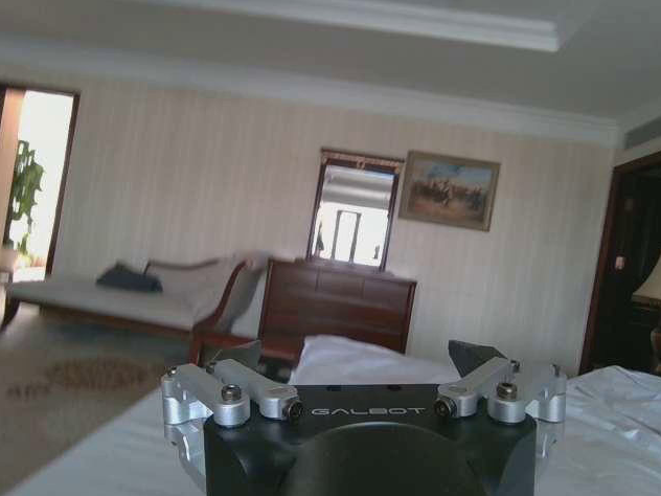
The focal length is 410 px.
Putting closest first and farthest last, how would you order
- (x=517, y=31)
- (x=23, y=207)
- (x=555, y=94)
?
(x=517, y=31), (x=555, y=94), (x=23, y=207)

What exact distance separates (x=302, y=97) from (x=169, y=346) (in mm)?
2372

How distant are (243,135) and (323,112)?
2.424 feet

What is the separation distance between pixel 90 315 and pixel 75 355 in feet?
1.171

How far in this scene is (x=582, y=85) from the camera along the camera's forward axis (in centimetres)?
297.3

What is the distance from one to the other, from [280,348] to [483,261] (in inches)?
94.31

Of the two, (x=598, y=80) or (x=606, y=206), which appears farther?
(x=606, y=206)

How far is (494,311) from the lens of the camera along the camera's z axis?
138.09 inches

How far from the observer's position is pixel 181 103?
371.3cm

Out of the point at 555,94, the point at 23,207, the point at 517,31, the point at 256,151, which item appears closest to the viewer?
the point at 517,31

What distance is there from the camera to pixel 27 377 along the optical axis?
7.573 feet

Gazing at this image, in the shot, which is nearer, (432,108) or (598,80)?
(598,80)

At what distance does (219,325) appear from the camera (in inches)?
118.22

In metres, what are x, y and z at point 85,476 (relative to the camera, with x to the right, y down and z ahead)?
(-0.507, 0.473, 0.845)

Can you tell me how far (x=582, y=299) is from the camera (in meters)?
3.460

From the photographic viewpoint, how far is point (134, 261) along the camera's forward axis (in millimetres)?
3704

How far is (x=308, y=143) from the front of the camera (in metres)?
3.640

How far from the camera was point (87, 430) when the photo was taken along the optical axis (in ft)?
6.074

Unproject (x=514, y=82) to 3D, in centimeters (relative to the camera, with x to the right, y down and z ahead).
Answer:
(137.4, -124.1, 309.1)

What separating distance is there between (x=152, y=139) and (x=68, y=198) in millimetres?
934

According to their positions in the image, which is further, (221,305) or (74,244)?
(74,244)

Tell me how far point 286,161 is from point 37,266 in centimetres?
284.3

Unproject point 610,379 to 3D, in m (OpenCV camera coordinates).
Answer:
(1.051, 0.494, 1.527)
